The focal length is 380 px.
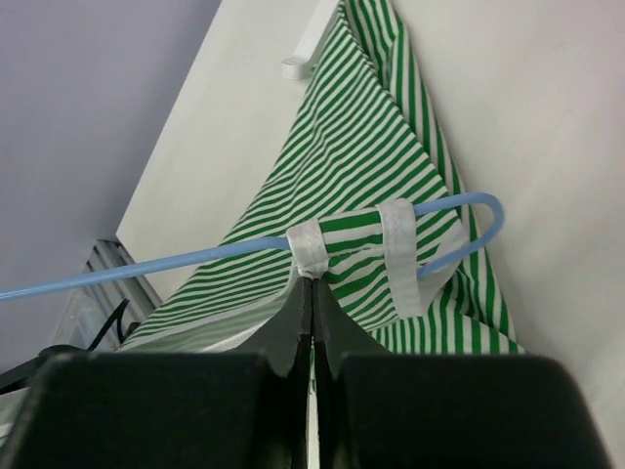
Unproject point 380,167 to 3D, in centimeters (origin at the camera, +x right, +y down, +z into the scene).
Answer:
(5.0, -5.5, 29.6)

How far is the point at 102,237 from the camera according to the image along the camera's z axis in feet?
2.121

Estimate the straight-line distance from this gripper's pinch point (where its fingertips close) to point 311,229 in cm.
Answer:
2.4

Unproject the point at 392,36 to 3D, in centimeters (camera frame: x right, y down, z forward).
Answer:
(6.8, -18.1, 34.1)

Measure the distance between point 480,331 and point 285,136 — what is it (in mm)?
277

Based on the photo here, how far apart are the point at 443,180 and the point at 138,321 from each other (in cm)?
42.1

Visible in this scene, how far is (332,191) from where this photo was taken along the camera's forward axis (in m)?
0.325

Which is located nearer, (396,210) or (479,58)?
(396,210)

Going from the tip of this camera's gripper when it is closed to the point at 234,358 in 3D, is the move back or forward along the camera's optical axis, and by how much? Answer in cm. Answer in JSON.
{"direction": "back", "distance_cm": 11.5}

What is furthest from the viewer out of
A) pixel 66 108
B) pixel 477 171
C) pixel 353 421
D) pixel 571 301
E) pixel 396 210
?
pixel 66 108

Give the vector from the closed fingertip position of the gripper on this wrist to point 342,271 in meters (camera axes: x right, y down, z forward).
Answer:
(0.012, -0.007, 0.001)

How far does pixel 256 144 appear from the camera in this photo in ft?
1.428

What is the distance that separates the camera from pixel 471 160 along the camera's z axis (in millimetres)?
280

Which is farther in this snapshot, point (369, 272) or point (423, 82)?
point (423, 82)

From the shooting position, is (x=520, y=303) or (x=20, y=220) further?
(x=20, y=220)

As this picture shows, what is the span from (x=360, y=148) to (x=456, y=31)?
122mm

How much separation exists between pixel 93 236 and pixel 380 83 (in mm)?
547

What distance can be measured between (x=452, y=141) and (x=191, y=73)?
0.427 meters

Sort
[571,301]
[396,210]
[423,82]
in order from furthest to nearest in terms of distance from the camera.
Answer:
[423,82], [571,301], [396,210]

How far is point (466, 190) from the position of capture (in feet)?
0.914

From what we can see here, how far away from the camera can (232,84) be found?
19.23 inches

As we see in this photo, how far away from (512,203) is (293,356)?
0.232m

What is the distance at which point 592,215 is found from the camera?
228 millimetres

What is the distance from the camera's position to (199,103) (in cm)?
52.9

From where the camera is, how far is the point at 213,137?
1.612 ft

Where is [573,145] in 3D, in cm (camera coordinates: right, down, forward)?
(16.4, -6.0, 24.2)

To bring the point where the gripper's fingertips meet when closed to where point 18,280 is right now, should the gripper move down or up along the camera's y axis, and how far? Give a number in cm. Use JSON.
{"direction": "down", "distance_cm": 4.7}
